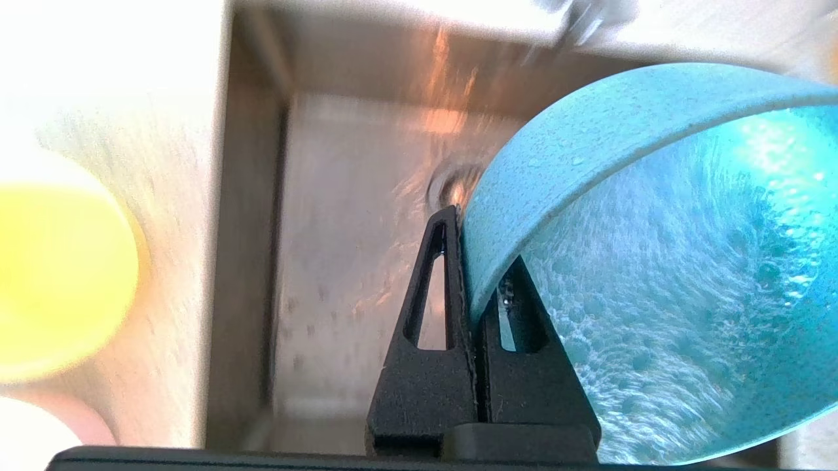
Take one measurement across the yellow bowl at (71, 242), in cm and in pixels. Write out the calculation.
True span ≈ 12.3 cm
Edges: (71, 161), (71, 365)
Span in the image = 365 − 161 = 204 px
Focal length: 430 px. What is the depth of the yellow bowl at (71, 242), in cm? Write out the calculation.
Depth = focal length × true span ÷ span in the image = 430 × 12.3 ÷ 204 = 25.9 cm
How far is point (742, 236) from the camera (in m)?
0.14
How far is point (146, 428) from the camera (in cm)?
28.9
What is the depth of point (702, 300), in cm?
14.5
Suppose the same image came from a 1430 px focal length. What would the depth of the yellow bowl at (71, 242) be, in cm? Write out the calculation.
Depth = focal length × true span ÷ span in the image = 1430 × 12.3 ÷ 204 = 86.2 cm
